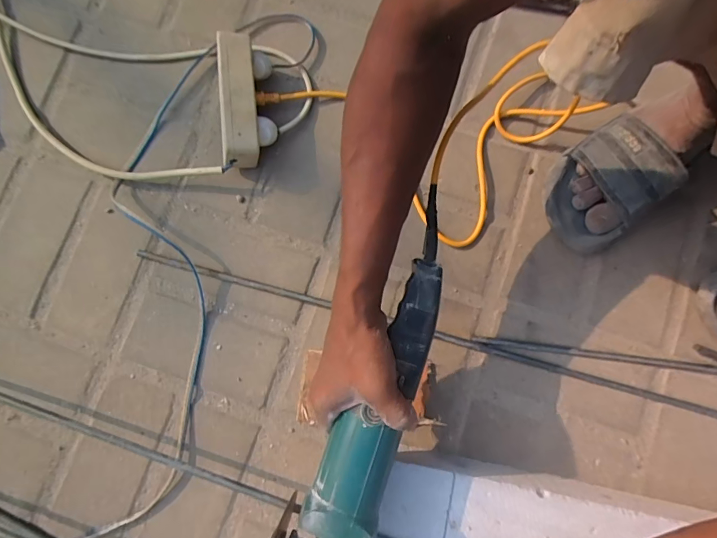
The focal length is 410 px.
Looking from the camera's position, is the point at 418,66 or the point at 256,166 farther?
the point at 256,166

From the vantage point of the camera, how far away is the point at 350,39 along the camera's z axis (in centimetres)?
55.7

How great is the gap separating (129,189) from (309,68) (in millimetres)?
285

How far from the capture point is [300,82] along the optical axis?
1.858 feet

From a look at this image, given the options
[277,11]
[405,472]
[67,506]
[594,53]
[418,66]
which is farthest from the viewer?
[277,11]

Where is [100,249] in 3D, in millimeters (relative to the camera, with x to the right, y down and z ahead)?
(-327, -25, 523)

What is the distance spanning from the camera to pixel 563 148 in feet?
1.73

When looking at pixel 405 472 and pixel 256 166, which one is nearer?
pixel 405 472

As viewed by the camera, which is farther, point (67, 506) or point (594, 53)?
point (67, 506)

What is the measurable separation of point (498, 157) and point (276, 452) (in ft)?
1.50

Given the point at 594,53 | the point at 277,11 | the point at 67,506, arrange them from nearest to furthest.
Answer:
the point at 594,53 → the point at 67,506 → the point at 277,11

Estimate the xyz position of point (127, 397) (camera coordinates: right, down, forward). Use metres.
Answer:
(-0.276, 0.153, 0.493)

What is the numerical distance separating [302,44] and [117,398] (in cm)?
50.7

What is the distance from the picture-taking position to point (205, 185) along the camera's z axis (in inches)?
21.04

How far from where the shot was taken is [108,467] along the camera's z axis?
0.48 m

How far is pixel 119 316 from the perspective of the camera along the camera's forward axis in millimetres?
510

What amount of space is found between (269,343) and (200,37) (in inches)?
16.65

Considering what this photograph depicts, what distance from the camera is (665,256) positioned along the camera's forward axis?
503mm

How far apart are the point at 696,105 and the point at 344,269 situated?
15.49 inches

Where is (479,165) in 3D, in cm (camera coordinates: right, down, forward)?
(15.4, -13.2, 52.6)

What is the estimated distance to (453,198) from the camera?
529mm

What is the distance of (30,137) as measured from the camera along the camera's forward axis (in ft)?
1.77

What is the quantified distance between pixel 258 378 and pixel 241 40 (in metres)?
0.41
